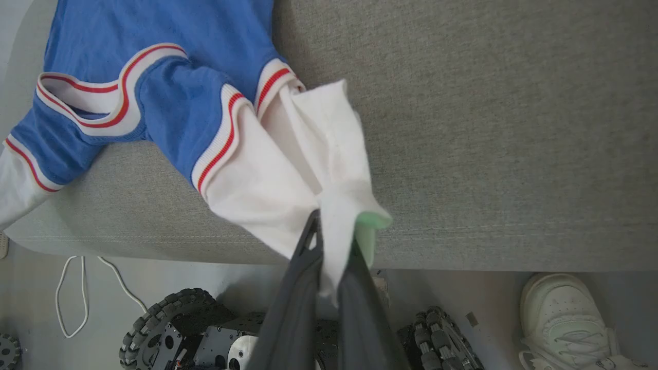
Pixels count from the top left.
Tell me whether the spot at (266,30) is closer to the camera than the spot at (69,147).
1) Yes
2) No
1
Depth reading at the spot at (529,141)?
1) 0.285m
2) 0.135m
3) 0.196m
2
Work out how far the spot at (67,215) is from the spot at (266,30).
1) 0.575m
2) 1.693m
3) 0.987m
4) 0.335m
4
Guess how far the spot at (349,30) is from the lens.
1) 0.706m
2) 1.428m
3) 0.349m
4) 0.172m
4
